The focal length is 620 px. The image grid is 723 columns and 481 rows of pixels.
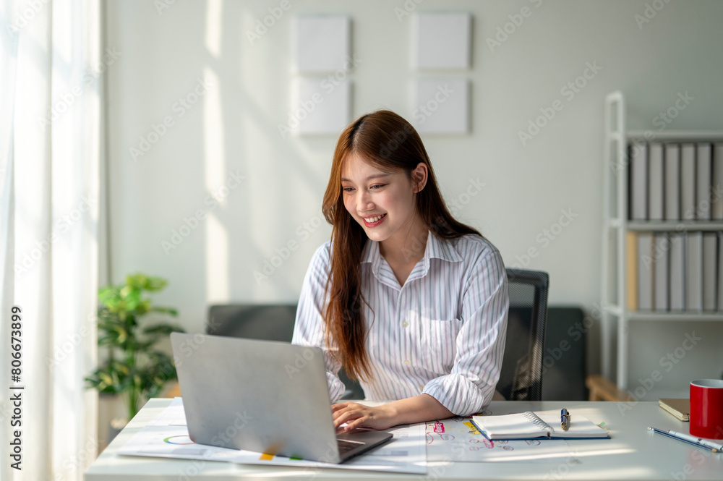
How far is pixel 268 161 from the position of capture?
8.96 feet

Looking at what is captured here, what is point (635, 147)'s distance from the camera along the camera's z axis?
2508 mm

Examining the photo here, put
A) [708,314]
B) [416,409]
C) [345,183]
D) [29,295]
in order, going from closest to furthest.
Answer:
[416,409]
[345,183]
[29,295]
[708,314]

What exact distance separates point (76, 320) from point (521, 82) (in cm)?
204

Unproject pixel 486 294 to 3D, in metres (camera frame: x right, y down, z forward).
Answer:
(0.29, 0.13, 1.45)

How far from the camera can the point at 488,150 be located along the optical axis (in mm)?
2705

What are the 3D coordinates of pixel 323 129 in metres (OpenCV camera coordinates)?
(-0.16, -0.48, 2.69)

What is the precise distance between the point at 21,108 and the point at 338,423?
148 centimetres

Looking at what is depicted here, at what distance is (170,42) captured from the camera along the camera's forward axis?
2.71m

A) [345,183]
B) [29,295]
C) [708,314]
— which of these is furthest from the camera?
[708,314]

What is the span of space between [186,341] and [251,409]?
16 cm

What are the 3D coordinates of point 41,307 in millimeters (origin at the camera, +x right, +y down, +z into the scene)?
(-1043, 217, 2037)

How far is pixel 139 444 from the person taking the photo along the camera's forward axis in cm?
111

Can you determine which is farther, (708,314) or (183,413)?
(708,314)

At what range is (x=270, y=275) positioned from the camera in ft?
9.05

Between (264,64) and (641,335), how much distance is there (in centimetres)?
203

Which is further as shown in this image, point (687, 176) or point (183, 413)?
point (687, 176)

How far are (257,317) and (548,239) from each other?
131cm

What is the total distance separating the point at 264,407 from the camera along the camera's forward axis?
103 cm

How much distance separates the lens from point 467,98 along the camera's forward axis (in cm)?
267

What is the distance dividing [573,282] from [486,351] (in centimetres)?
151

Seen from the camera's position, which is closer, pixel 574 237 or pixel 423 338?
pixel 423 338

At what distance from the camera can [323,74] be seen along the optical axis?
2.68 metres
